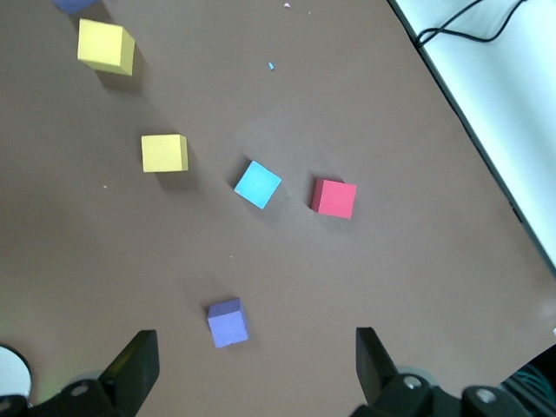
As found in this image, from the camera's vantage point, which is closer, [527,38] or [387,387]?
[387,387]

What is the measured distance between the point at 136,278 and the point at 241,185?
0.268m

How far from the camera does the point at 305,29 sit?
59.8cm

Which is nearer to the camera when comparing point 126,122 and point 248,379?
point 126,122

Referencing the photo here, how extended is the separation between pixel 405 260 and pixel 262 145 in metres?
0.362

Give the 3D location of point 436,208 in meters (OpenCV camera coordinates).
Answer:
(0.311, -0.002, 0.666)

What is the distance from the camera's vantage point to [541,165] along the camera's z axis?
2.184ft

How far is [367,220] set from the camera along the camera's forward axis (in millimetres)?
654

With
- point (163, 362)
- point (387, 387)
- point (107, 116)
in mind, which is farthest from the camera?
point (163, 362)

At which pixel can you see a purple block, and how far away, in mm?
(228, 322), 594 mm

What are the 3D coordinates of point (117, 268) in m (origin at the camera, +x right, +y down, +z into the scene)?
(-0.299, 0.107, 0.616)

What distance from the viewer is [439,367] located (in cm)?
71.2

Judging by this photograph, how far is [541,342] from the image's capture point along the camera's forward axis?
73.0 centimetres

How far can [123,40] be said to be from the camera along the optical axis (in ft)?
1.728

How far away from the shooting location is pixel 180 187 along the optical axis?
2.004ft

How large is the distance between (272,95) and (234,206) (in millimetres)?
214

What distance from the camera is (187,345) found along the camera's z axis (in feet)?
2.124

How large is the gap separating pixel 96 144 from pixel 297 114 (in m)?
0.360
